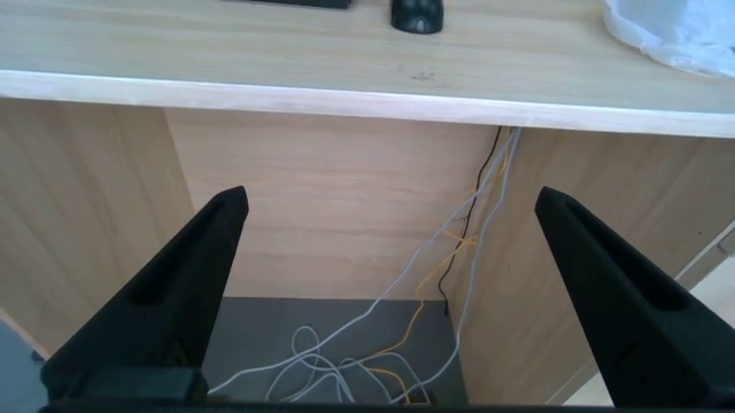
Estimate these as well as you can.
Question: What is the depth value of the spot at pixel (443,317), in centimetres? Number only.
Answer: 121.5

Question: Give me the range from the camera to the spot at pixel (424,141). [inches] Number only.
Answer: 33.5

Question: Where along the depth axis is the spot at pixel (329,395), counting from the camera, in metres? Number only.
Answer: 1.061

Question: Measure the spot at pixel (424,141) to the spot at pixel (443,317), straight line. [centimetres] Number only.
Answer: 61.8

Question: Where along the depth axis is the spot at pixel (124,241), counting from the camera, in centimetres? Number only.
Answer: 65.1

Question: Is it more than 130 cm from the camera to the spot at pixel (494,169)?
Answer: No

